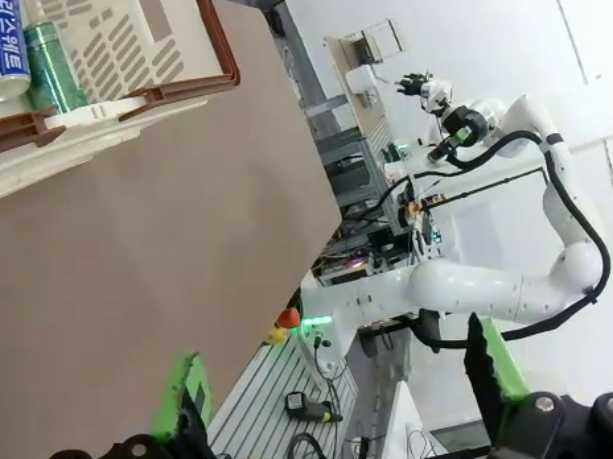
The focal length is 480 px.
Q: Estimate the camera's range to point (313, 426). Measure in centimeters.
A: roughly 106.3 centimeters
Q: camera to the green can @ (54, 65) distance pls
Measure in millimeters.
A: roughly 398 millimeters
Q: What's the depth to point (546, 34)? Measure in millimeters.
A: roughly 3618 millimeters
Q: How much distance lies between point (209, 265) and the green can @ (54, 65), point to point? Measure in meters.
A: roughly 0.347 meters
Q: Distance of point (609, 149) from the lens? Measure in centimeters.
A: roughly 380.6 centimeters
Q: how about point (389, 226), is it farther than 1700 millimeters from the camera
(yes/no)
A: yes
